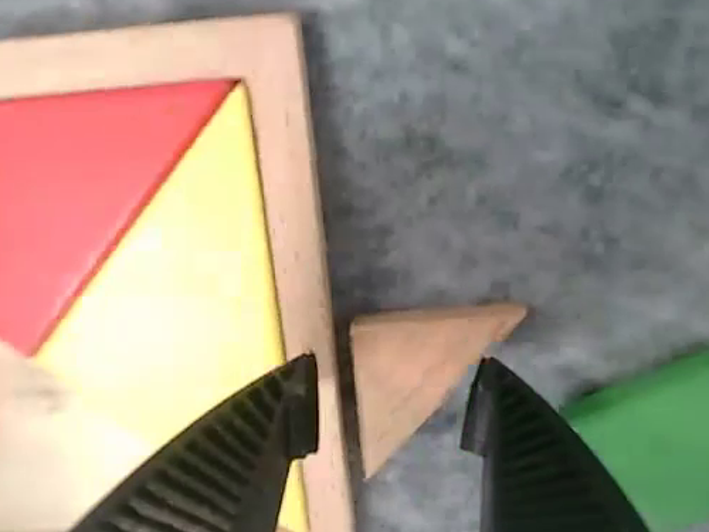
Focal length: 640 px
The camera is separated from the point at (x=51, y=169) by 11cm.
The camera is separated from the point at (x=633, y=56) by 11cm.
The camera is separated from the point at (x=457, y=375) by 13cm.
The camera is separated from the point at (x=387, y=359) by 13cm.
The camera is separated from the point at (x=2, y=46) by 11cm.
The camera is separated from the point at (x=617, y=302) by 13cm.
